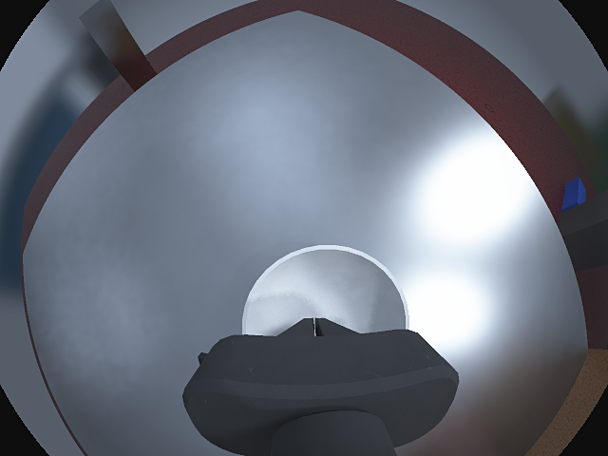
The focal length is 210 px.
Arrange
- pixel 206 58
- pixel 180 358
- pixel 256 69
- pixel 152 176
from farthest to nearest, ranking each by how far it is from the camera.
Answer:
pixel 206 58
pixel 256 69
pixel 152 176
pixel 180 358

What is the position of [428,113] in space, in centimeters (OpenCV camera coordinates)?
(16.5, -15.1, 21.9)

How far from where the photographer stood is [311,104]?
22.8 centimetres

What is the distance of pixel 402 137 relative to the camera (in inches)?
8.24

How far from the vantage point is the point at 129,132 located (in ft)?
0.823

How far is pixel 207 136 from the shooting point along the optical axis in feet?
0.742

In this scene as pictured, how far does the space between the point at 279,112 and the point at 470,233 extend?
10.04 inches

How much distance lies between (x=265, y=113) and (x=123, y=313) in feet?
0.980

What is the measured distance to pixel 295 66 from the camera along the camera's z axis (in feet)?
0.832

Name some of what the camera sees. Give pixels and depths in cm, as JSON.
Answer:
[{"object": "bowl", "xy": [326, 293], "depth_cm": 16.9}]

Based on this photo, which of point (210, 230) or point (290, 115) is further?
point (290, 115)

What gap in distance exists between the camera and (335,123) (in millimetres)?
218

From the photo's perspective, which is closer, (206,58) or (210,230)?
(210,230)

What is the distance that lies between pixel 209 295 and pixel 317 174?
0.155m

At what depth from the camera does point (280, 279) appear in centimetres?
16.0

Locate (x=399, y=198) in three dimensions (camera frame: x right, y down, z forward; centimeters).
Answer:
(9.3, -2.9, 19.1)

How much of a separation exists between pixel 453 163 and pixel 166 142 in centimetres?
36.6

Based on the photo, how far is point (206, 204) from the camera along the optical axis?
7.92 inches
